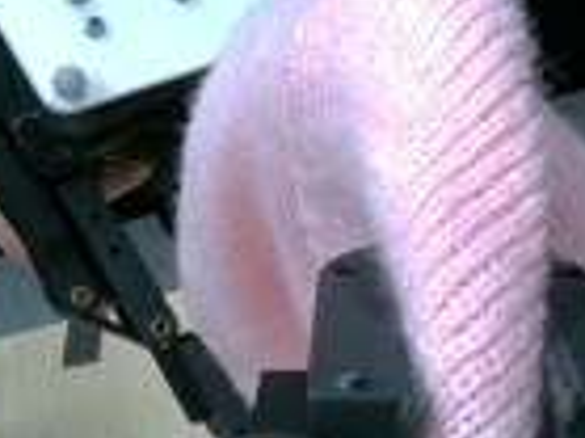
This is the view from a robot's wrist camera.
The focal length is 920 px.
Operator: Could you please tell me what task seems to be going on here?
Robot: Handling a knitted item
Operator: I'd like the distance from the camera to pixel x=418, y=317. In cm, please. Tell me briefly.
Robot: About 8.3cm.
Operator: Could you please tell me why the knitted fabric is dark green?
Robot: It isn't green; it's pink.
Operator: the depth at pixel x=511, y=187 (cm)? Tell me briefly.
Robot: The depth is 8.2cm.
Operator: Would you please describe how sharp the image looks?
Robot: The image is rather soft and blurry, with little fine detail.
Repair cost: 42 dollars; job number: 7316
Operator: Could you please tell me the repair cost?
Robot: The repair cost is 42 dollars.
